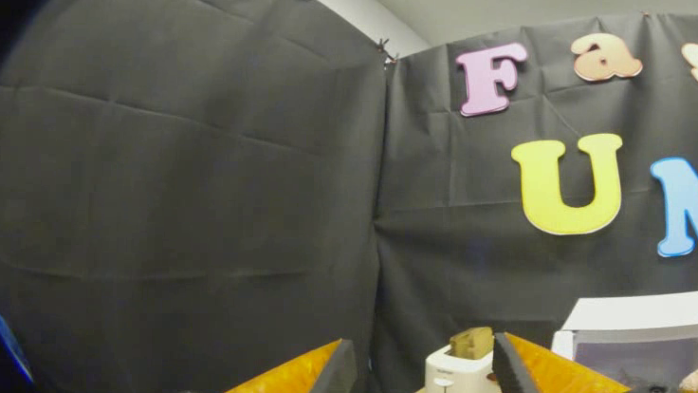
Input: depth from camera for pixel (297, 242)
Output: 855 mm
Input: Estimate the distance from the camera to pixel (355, 179).
Output: 1063 mm
Input: What's the spatial distance between pixel (355, 179) and pixel (297, 242)?
Output: 343 mm
Input: Between pixel (285, 386) and pixel (460, 275), which is at greater depth?
Output: pixel (460, 275)
Input: For this image, is pixel (412, 154) less than 1600 mm away from the camera?
Output: yes
Input: Taking 1000 mm as the threshold, is pixel (455, 352) beyond it from the camera?
Output: no
Input: Compute the depth of pixel (443, 275) in camera coordinates.
Output: 898 mm
